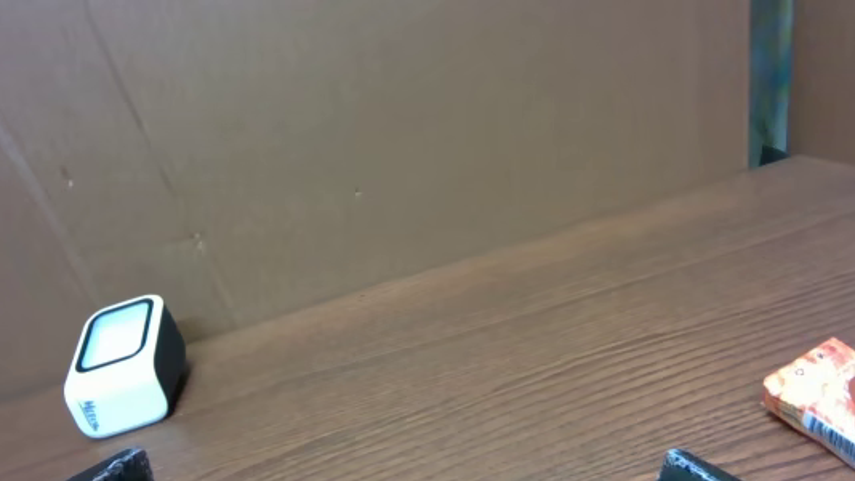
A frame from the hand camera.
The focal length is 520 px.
- Tell me which way, left or right, the TCP should go for the orange-red packet. Answer in a sentence.
- In this image, the orange-red packet sits on the gripper's right.
- How far forward, along the gripper's axis, is the orange-red packet from the tips of the jaws in cm? Answer in a sentence.
- Along the gripper's pointing direction, the orange-red packet lies ahead of the fingertips by 15.5 cm.
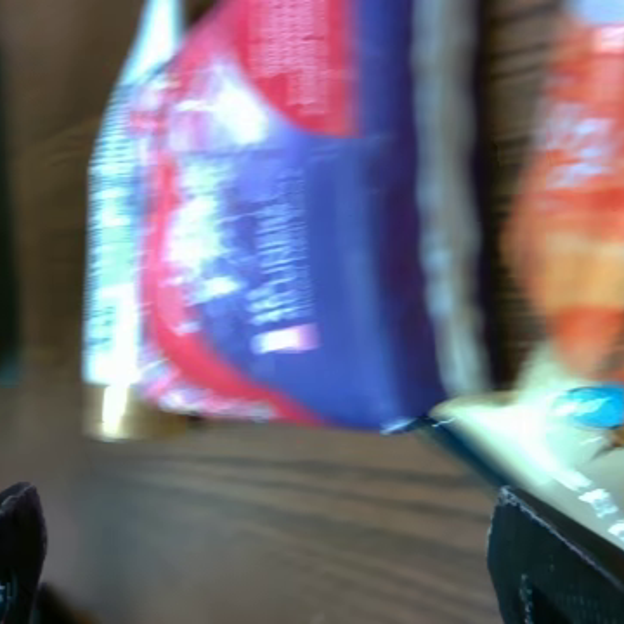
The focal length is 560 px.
- How far forward, along the gripper's axis, is the packet at column 281, row 226 from the tips of the jaws in cm? Answer in a sentence.
- Along the gripper's pointing direction, the packet at column 281, row 226 lies ahead of the fingertips by 6.9 cm.
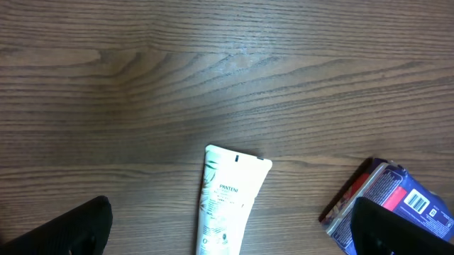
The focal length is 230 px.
- How far forward, along the gripper's axis, is the package at column 385, row 183 from the tips of the jaws in cm? Answer in a sentence.
- Along the gripper's pointing direction, the package at column 385, row 183 lies ahead of the fingertips by 13.9 cm.
